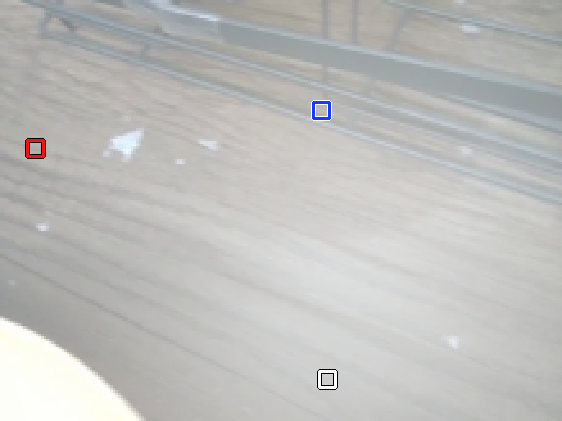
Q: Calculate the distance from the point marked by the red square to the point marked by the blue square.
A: ~0.146m
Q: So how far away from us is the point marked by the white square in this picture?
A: ~0.237m
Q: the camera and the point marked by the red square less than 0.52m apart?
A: Yes
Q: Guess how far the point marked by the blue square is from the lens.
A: ~0.289m
